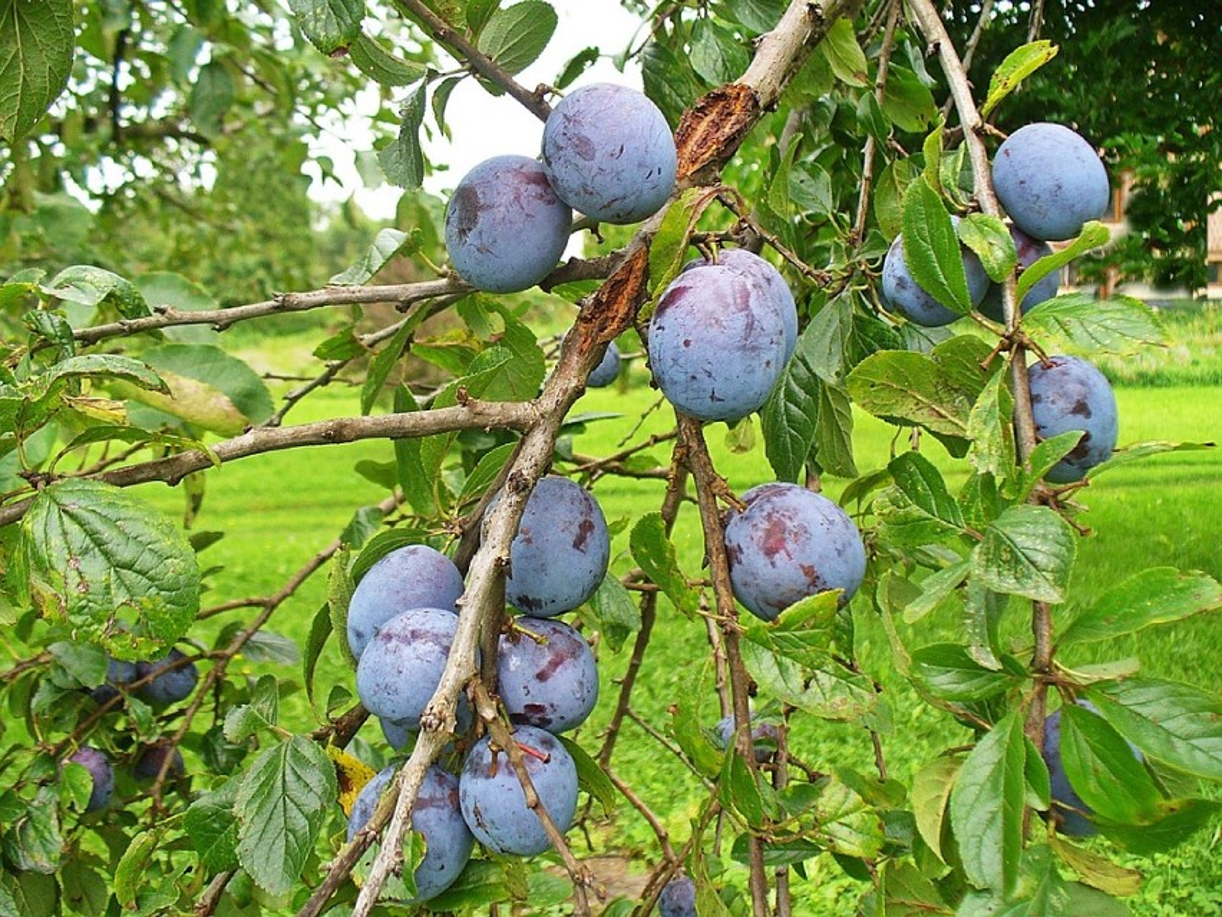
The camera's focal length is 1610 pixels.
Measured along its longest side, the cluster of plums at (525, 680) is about 4.6 inches.
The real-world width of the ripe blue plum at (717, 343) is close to 1.5 inches.
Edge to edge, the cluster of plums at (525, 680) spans 2.7 inches.
